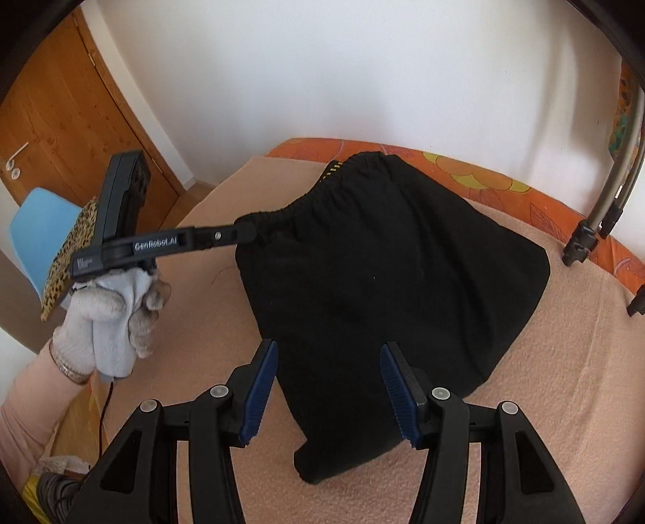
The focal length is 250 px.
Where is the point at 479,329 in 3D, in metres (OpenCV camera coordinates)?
(0.096, 0.032, 0.131)

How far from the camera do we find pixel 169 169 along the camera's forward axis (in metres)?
1.213

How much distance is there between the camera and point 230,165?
0.857m

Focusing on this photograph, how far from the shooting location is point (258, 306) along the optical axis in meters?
0.197

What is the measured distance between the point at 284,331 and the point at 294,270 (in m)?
0.054

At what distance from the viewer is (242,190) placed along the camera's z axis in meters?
0.356

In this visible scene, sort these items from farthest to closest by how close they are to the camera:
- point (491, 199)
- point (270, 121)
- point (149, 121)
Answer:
point (149, 121), point (270, 121), point (491, 199)

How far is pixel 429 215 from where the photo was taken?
7.86 inches

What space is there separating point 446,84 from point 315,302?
0.299 metres

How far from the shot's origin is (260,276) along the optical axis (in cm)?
21.2

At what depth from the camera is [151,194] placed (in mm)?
1142

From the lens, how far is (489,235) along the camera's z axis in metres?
0.169

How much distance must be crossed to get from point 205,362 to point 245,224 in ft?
0.408

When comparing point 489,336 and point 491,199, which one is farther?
point 491,199

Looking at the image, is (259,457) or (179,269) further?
(179,269)

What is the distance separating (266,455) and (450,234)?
0.218 meters

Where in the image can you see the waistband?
[298, 205]

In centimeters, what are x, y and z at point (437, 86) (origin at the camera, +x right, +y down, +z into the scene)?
(14.1, -23.8, 21.9)
